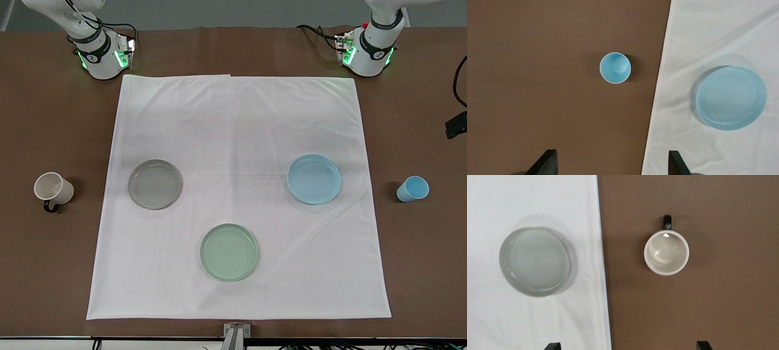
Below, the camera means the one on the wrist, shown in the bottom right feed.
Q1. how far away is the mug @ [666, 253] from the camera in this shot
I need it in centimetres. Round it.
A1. 57

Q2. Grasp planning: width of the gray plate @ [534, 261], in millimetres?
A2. 190

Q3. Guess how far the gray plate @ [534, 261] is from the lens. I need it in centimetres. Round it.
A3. 59

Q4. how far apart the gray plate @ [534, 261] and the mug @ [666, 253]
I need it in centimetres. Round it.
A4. 34

